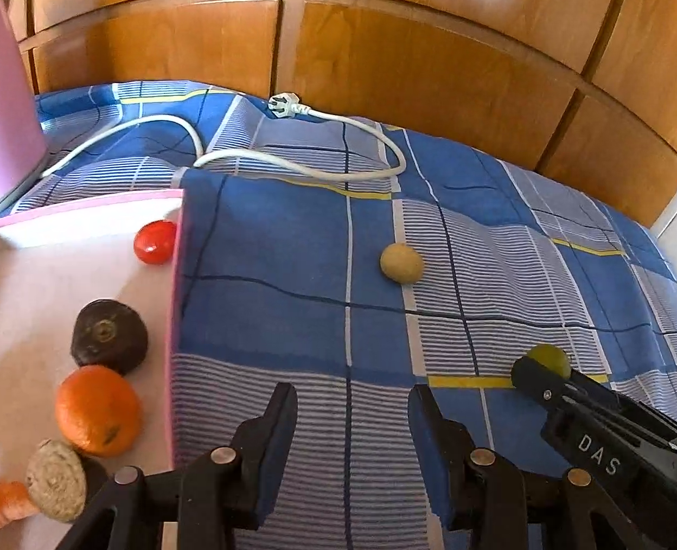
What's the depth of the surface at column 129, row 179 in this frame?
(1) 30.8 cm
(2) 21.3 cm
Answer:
(2)
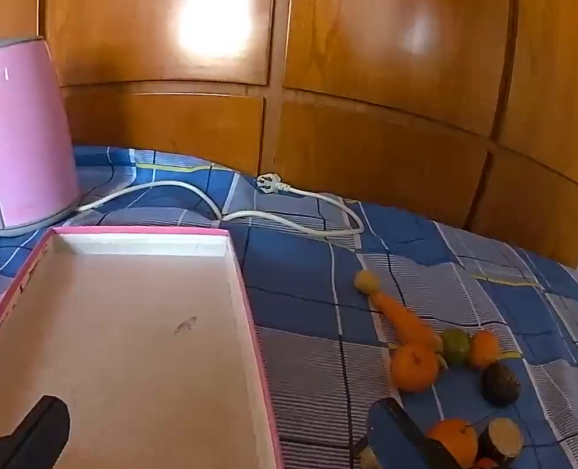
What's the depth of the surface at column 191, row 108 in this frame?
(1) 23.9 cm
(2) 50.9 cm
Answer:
(2)
